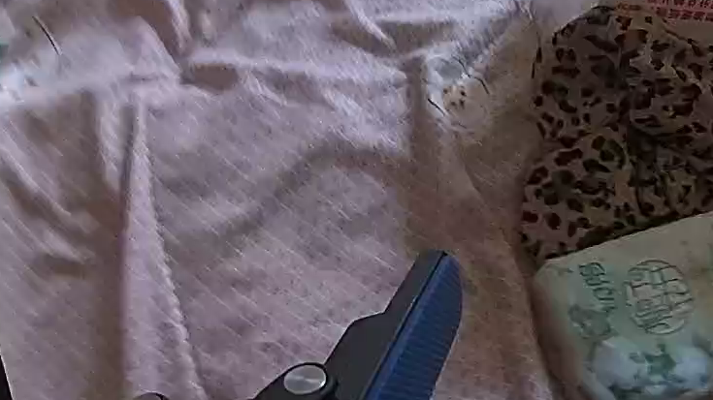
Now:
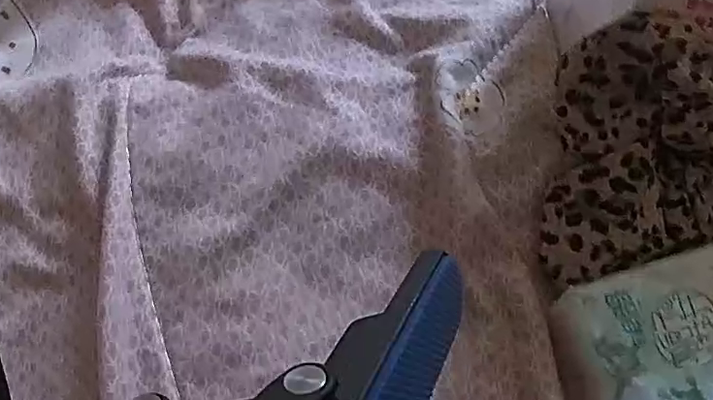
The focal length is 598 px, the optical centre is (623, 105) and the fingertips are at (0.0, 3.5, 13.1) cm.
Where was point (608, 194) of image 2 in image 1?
[582, 174]
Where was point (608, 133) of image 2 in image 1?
[581, 119]
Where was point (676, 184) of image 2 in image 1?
[647, 165]
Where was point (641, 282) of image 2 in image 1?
[613, 254]
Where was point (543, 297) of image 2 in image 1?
[525, 272]
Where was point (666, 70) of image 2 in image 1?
[629, 58]
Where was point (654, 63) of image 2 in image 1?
[618, 53]
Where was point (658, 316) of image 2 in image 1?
[629, 285]
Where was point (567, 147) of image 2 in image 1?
[544, 134]
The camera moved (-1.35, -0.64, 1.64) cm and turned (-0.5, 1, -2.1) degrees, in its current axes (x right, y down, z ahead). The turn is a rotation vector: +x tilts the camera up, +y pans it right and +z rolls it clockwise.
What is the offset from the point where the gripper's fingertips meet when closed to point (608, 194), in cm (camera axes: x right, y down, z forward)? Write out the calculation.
Same point in image 1: (582, 174)
Lens distortion: small
Without the rotation = (582, 174) rotated by (0.5, -1, 2.1) degrees = (569, 167)
Disparity in x = 569 - 608 = -39 px
Pixels from centre = 569 - 623 = -54 px
Depth = (focal length * move right - pixels from centre * move ahead) / disparity = (598 * (-1.35) - (-54) * 1.64) / (-39) = (-807.3 - (-88.56)) / (-39) = -718.74 / (-39) = 18.4 cm
Right of the camera = (x - centre x) * depth / focal length = (608 - 623) * 18.4 / 598 = -0.5 cm
Down from the camera = (y - centre y) * depth / focal length = (194 - 105) * 18.4 / 598 = 2.7 cm
From the fingertips = (right, down, depth) - fingertips = (-0.5, 2.7, 18.4) - (0.0, 3.5, 13.1) = (-0.5, -0.8, 5.3) cm
Between the fingers? no
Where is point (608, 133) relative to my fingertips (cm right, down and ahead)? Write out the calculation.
Same point in image 1: (581, 119)
Lens distortion: small
Without the rotation = (581, 119) rotated by (0.5, -1, 2.1) degrees = (570, 112)
Disparity in x = 570 - 608 = -38 px
Pixels from centre = 570 - 623 = -53 px
Depth = (focal length * move right - pixels from centre * move ahead) / disparity = (598 * (-1.35) - (-53) * 1.64) / (-38) = (-807.3 - (-86.92)) / (-38) = -720.38 / (-38) = 19.0 cm
Right of the camera = (x - centre x) * depth / focal length = (608 - 623) * 19.0 / 598 = -0.5 cm
Down from the camera = (y - centre y) * depth / focal length = (133 - 105) * 19.0 / 598 = 0.9 cm
From the fingertips = (right, down, depth) - fingertips = (-0.5, 0.9, 19.0) - (0.0, 3.5, 13.1) = (-0.5, -2.6, 5.9) cm
Between the fingers? no
